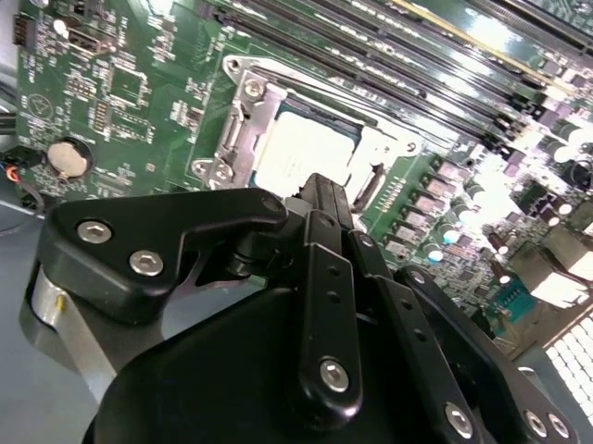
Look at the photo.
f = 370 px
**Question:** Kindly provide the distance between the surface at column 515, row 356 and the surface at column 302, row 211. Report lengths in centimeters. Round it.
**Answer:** 18

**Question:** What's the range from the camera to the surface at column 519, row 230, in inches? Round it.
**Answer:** 8

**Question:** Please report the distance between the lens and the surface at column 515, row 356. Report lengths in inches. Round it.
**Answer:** 8

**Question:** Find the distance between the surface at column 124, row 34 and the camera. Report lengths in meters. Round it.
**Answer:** 0.16

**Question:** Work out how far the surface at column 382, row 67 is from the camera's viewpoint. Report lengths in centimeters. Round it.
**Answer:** 16

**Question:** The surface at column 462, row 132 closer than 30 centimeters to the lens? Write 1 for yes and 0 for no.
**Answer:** 1

